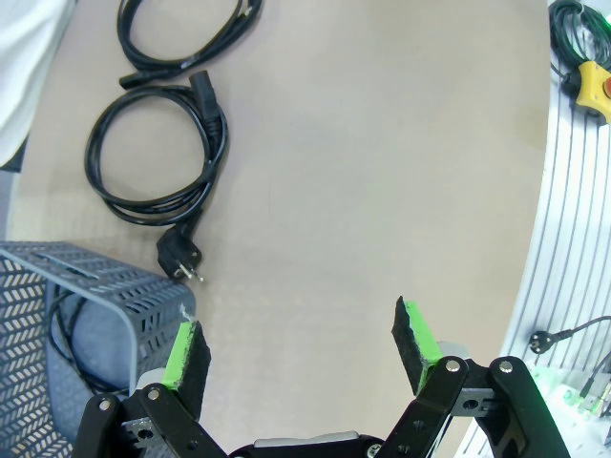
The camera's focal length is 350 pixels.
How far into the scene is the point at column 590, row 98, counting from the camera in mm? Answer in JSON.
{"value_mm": 362}

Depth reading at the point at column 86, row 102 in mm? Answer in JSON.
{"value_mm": 323}

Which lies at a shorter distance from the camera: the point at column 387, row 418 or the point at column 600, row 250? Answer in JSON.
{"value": "point at column 387, row 418"}

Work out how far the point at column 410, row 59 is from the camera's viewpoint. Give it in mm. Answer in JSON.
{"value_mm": 294}

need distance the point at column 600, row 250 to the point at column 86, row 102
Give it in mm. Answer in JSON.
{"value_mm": 758}

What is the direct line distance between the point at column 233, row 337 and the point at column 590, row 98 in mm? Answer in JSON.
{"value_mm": 582}

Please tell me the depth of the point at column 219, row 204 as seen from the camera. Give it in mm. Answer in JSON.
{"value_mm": 314}

